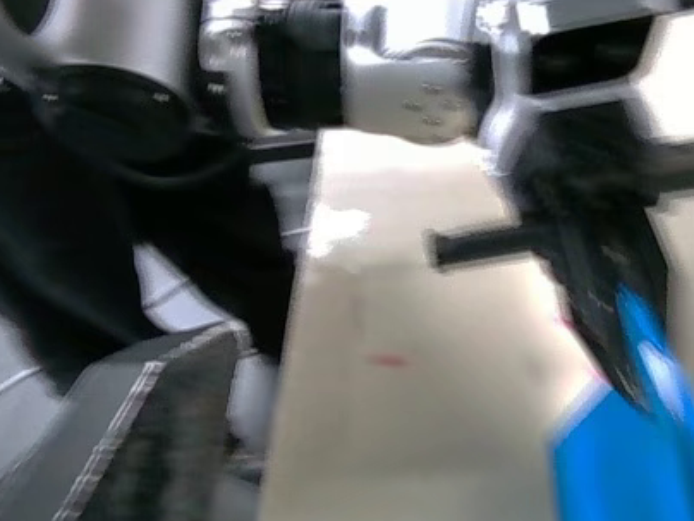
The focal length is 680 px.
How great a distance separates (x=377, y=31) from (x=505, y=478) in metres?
0.188

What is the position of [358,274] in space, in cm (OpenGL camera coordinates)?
(0.5, -0.7, -33.3)

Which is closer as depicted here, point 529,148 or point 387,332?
point 529,148

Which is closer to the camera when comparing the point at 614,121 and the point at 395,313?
the point at 614,121

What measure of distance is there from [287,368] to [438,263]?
91mm

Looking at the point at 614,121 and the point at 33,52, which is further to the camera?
the point at 33,52

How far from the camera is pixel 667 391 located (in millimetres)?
152

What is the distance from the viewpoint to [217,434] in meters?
0.089

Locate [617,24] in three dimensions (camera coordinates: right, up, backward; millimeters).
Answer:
(80, 70, -195)

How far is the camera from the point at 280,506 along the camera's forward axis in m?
0.248

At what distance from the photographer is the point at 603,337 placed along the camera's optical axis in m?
0.190

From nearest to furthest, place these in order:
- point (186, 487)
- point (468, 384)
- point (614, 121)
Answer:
point (186, 487) < point (614, 121) < point (468, 384)

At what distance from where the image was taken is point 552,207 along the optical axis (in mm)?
223

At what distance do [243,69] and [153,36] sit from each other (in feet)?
0.127

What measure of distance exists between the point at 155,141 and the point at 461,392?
0.577ft

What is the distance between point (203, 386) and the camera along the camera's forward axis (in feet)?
0.277

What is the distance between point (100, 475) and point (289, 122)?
0.265m

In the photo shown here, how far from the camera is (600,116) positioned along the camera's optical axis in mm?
224

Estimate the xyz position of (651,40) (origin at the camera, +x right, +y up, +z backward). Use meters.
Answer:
(0.095, 0.069, -0.203)

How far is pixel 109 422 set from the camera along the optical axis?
2.62 inches

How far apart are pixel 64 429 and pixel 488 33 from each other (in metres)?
0.245

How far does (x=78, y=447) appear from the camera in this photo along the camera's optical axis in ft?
0.208

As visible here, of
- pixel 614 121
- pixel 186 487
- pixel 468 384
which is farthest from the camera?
pixel 468 384
